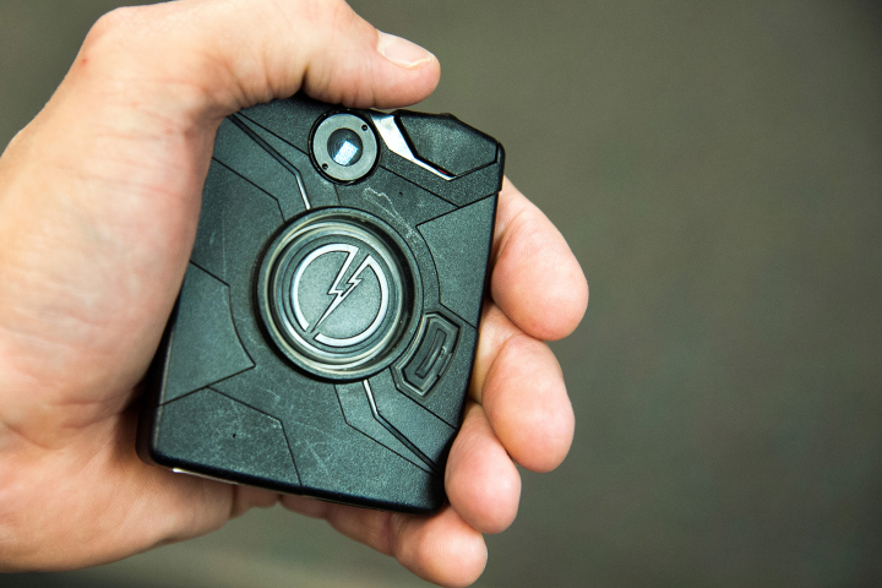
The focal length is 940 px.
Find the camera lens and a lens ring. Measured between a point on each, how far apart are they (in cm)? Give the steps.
Camera lens: at (344, 147), depth: about 20.7 cm
Lens ring: at (338, 294), depth: about 20.8 cm
Gap across the image: about 3.2 cm
Depth gap = 20.8 - 20.7 = 0.1 cm
Total distance = sqrt(gap across the image^2 + depth gap^2) = sqrt(3.2^2 + 0.1^2) = 3.2 cm
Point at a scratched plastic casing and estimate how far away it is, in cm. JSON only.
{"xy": [328, 306], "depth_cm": 20.7}
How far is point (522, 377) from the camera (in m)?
0.215
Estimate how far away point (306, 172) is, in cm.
20.5
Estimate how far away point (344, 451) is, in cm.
20.1
